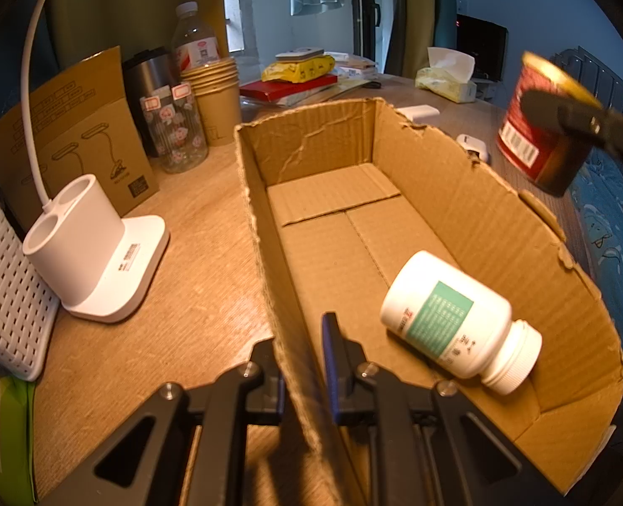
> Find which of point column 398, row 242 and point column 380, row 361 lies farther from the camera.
Point column 398, row 242.
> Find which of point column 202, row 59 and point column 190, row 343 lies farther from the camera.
Point column 202, row 59.
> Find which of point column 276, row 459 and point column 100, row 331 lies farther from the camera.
Point column 100, row 331.
